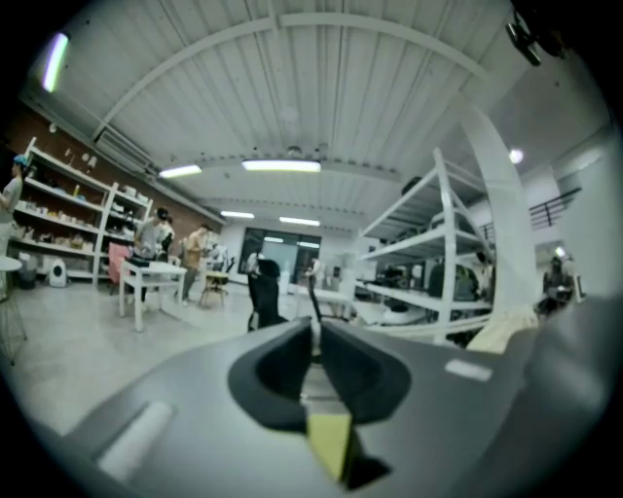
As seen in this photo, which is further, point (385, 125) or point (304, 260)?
point (304, 260)

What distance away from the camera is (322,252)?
16.432 ft

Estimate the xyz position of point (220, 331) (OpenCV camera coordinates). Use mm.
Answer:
(-1382, 1192, 1790)

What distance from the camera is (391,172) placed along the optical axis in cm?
214.5

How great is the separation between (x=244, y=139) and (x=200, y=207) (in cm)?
356.4

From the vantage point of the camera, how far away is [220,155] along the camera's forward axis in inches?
87.70

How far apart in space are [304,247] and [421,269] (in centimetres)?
559.4

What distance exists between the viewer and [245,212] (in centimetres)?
443.9

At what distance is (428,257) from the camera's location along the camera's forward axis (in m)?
1.485

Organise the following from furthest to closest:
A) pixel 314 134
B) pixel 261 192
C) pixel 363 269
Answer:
pixel 363 269 → pixel 261 192 → pixel 314 134

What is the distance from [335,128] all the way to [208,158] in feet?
8.250

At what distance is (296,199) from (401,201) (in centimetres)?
317.0

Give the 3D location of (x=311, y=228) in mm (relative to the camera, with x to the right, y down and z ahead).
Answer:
(-108, -788, 5045)

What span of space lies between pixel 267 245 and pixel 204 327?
3.420 m

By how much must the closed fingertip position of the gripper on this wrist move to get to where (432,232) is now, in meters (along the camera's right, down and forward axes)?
(0.733, -0.165, 0.658)

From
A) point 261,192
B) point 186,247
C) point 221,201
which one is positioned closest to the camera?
point 186,247

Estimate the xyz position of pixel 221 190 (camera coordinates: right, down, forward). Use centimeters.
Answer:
(-272.3, -178.6, 371.5)

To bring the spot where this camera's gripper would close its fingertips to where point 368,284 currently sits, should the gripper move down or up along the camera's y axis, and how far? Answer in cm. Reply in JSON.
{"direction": "down", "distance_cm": 37.7}

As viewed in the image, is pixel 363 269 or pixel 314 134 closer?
pixel 314 134

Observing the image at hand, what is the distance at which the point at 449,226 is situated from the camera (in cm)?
63.4

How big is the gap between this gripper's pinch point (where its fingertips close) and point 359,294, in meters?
5.706

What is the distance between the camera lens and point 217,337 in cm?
159.7

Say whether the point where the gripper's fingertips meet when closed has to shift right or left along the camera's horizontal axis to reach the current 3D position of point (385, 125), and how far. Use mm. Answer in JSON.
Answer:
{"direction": "right", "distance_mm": 876}

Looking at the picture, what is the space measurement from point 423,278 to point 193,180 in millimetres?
9487

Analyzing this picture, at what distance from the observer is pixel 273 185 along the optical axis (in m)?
3.306

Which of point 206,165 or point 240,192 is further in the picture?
point 240,192

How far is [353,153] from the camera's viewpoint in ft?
6.439
